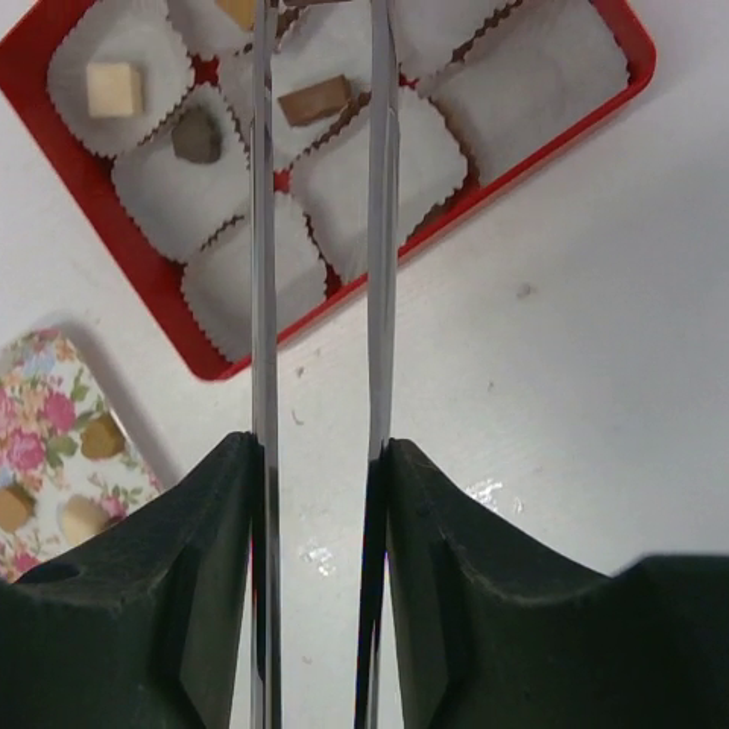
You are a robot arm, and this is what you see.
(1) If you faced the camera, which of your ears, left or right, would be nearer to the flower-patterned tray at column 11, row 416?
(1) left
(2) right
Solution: 2
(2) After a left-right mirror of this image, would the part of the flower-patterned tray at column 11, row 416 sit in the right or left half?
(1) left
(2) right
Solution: 2
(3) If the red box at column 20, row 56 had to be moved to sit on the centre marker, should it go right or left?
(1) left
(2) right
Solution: 2
